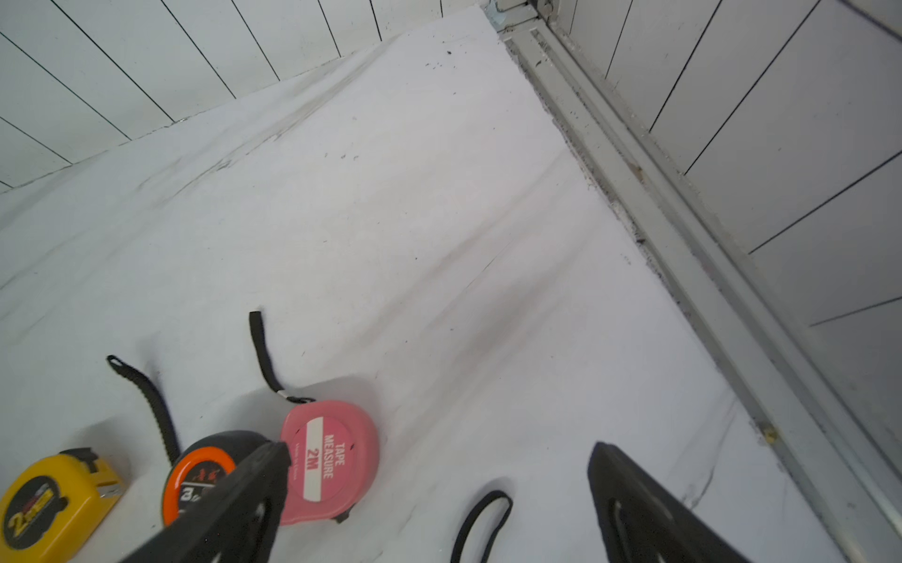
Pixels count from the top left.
| fingers-to-black strap @ column 493, row 495 vertical offset, gripper frame | 0.092 m down |
| finger alignment to the yellow tape measure @ column 73, row 503 | 0.220 m left, 0.108 m down |
| the yellow tape measure @ column 73, row 503 forward separation from the jaw tips along the approach axis | 0.049 m |
| lateral move to align with the black strap @ column 493, row 495 | 0.030 m right |
| remaining stroke from the gripper tips to the black strap @ column 493, row 495 | 0.046 m |
